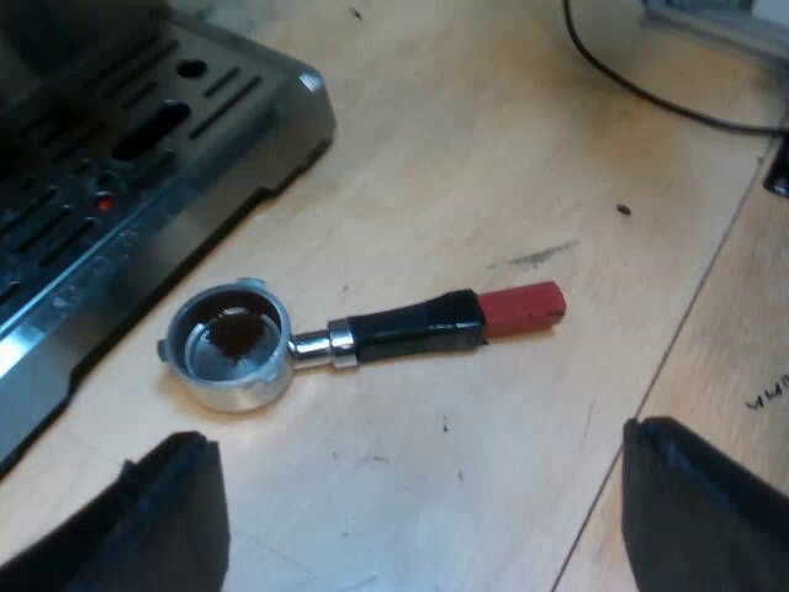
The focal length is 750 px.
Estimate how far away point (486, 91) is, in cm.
55.3
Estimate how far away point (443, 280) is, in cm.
44.4
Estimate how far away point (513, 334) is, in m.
0.416
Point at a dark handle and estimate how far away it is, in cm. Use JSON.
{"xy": [448, 323], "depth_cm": 39.4}
